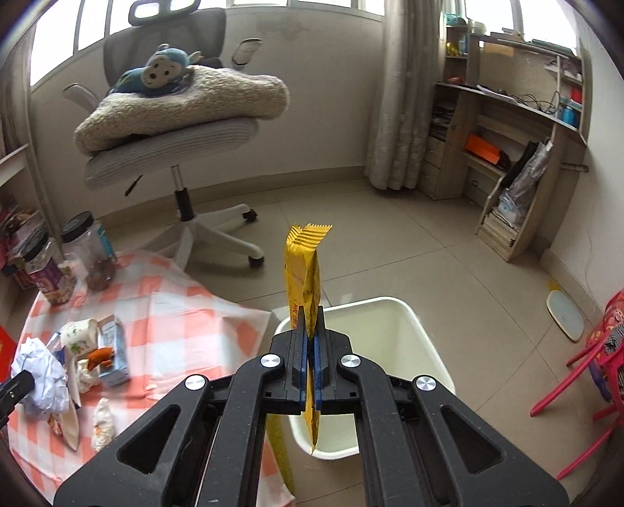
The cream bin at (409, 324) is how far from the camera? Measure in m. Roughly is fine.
That's 0.36m.
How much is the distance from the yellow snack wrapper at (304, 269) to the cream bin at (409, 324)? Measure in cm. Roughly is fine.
Estimated: 32cm.
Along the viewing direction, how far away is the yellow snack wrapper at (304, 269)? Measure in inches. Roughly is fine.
The yellow snack wrapper at (304, 269) sits about 4in away.
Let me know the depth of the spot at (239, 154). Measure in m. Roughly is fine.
Approximately 1.15m.
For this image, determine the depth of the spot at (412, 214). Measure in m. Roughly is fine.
The spot at (412, 214) sits about 1.14m away.
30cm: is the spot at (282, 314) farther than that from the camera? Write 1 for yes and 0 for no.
1
